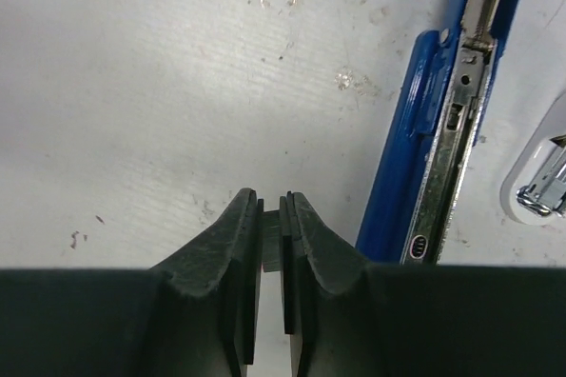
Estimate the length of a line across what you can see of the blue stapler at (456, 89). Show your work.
Real span: about 3.6 cm
Edges: (406, 74), (486, 99)
Span in the image = sqrt((486 - 406)^2 + (99 - 74)^2) = 84 px
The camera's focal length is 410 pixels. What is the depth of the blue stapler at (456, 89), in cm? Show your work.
Depth = focal length * real span / span in the image = 410 * 3.6 / 84 = 17.6 cm
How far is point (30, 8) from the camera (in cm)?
18.9
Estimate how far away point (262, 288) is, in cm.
20.2
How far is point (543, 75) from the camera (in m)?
0.19
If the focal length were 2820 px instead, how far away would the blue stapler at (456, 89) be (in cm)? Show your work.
Depth = focal length * real span / span in the image = 2820 * 3.6 / 84 = 120.9 cm
